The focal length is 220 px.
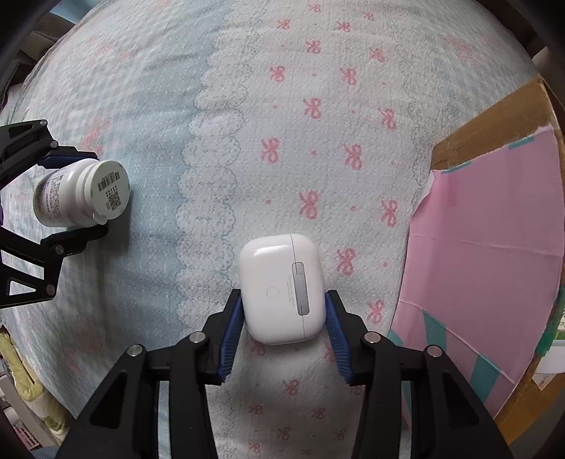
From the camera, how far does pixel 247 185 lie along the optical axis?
12.0 centimetres

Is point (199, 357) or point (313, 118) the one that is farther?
point (313, 118)

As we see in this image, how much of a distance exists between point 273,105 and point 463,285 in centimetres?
13.9

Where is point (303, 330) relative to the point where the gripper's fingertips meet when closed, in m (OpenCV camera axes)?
(0.009, 0.008, -0.027)

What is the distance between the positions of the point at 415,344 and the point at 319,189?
0.102 metres

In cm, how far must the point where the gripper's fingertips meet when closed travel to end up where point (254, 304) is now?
3.0

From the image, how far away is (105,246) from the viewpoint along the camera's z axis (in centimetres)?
12.7

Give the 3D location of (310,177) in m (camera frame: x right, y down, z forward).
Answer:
(0.016, -0.035, 0.117)

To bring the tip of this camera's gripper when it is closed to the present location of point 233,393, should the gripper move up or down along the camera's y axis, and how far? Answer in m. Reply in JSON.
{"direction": "down", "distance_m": 0.074}

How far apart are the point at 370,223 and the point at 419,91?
10.8cm

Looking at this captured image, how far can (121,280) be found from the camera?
12.8 cm

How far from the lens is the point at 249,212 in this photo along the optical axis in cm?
12.1

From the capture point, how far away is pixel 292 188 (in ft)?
0.387

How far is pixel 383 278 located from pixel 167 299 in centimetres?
13.8

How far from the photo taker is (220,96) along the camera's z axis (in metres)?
0.116

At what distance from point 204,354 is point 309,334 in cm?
5.5

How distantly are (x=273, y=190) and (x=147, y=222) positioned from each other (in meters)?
0.086

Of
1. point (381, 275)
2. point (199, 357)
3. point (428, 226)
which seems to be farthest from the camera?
point (381, 275)

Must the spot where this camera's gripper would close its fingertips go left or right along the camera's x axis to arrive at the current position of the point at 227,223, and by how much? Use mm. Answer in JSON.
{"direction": "left", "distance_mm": 33}

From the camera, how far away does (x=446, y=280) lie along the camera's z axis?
7.9 centimetres

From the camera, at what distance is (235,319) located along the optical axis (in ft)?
0.307

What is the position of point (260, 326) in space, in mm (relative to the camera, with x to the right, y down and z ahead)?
(-11, 43, 103)

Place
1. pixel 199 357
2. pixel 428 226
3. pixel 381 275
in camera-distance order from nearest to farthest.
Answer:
pixel 199 357 → pixel 428 226 → pixel 381 275

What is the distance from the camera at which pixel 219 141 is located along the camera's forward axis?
0.118 metres

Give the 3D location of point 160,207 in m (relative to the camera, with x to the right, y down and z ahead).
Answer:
(-0.079, -0.022, 0.123)

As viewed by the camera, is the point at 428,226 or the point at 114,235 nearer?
the point at 428,226

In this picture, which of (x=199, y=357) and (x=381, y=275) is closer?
(x=199, y=357)
